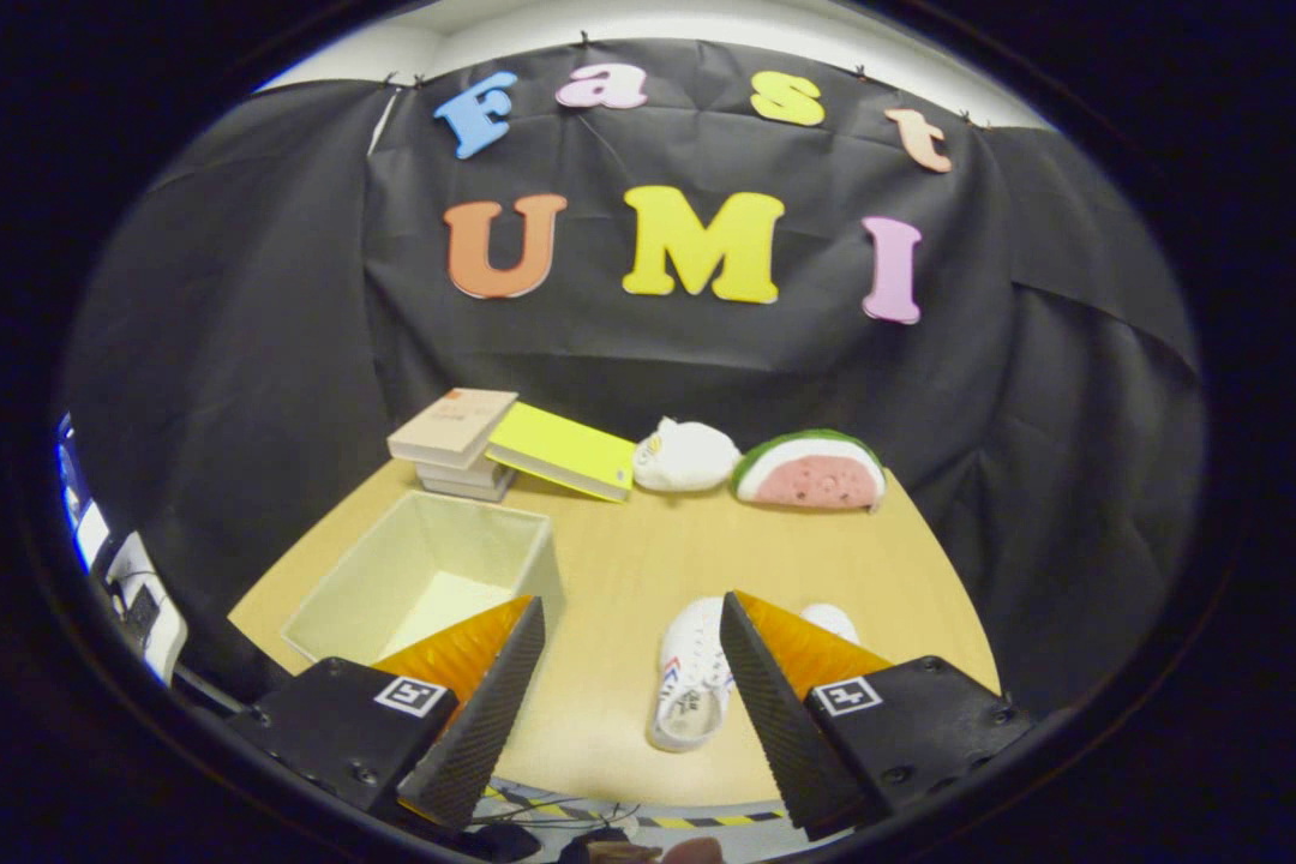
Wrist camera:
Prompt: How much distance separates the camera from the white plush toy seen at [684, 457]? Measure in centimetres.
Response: 66.0 centimetres.

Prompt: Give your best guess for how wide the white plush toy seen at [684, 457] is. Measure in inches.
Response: 7.3 inches.

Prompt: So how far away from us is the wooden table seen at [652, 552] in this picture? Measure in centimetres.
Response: 55.9 centimetres.

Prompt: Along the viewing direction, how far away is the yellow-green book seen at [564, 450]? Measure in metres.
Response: 0.673 metres.

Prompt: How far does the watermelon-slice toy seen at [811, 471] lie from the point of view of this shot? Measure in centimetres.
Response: 62.0 centimetres.

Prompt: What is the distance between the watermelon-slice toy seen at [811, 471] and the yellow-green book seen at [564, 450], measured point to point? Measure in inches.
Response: 17.1 inches.

